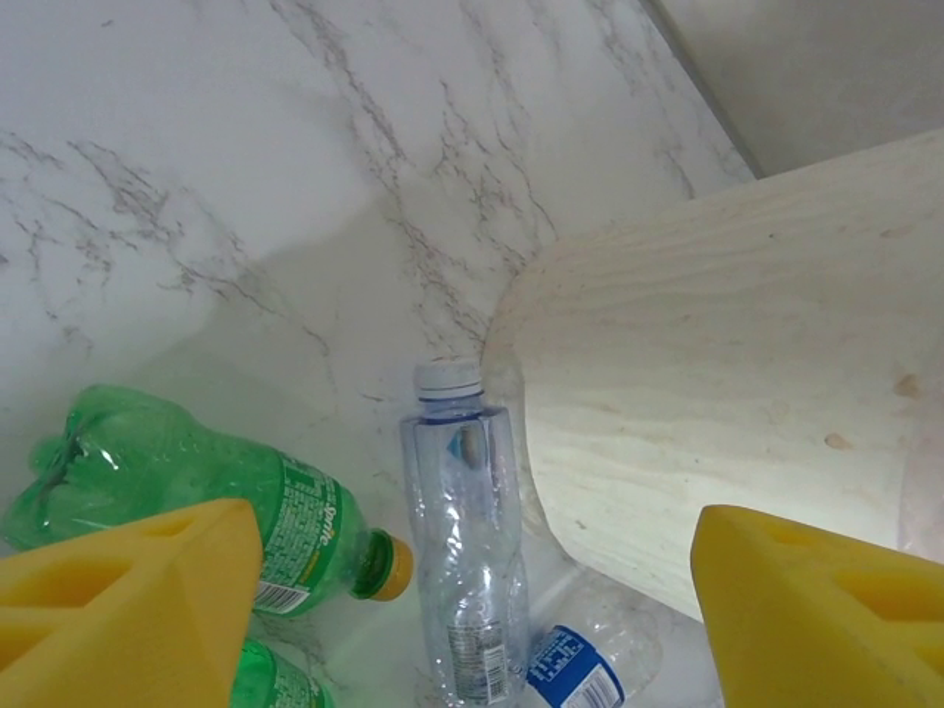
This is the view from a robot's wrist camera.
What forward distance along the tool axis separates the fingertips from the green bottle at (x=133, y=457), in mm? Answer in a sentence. The remaining forward travel before the fingers are even with the green bottle at (x=133, y=457) is 74 mm.
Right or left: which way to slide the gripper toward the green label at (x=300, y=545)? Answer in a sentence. The lateral correction needed for the green label at (x=300, y=545) is to the left.
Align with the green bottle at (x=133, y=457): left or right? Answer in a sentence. From the hand's current position, the green bottle at (x=133, y=457) is to the left.
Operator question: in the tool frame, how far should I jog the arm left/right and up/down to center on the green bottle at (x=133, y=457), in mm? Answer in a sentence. The sideways and vertical offset from the gripper's axis to the green bottle at (x=133, y=457) is 111 mm to the left and 48 mm down.
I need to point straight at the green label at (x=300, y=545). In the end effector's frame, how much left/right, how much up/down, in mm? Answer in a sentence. The sideways and vertical offset from the gripper's axis to the green label at (x=300, y=545) is 66 mm to the left and 97 mm down.
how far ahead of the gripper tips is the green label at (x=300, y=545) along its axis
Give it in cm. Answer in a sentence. Ignoring sideways offset, the green label at (x=300, y=545) is ahead of the fingertips along the approach axis by 8.2 cm.
